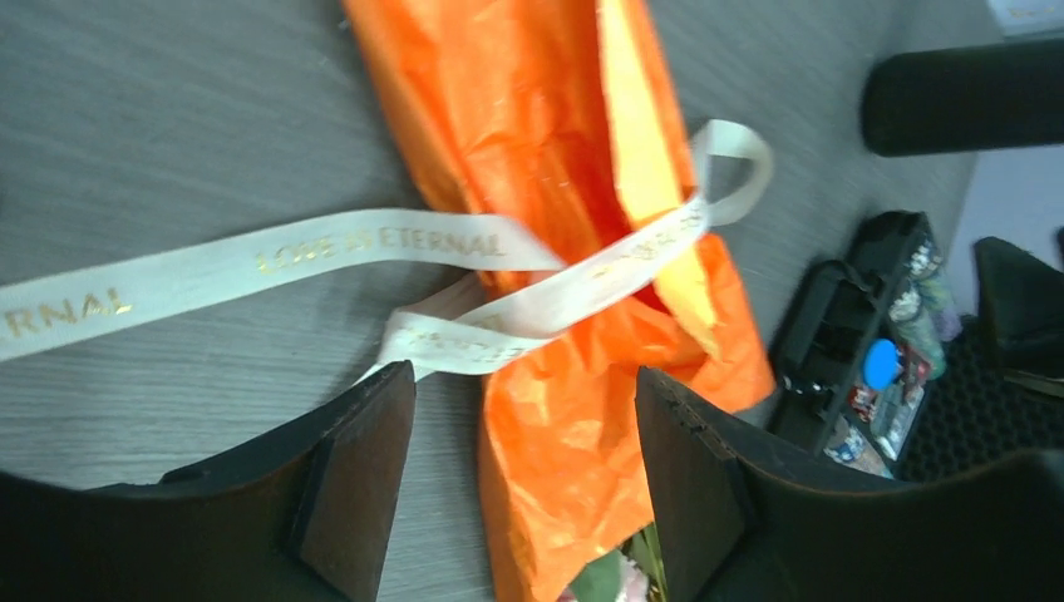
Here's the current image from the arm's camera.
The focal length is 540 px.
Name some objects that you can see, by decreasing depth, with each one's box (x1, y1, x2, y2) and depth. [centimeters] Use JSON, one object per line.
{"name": "blue round cap", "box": [862, 339, 898, 391], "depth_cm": 52.6}
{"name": "black plastic tray", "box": [769, 212, 930, 454], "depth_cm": 52.1}
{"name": "black cylinder", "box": [861, 39, 1064, 157], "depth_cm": 44.5}
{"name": "orange wrapping paper", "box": [344, 0, 773, 602], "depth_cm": 26.8}
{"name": "white printed ribbon", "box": [0, 120, 774, 378], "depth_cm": 24.1}

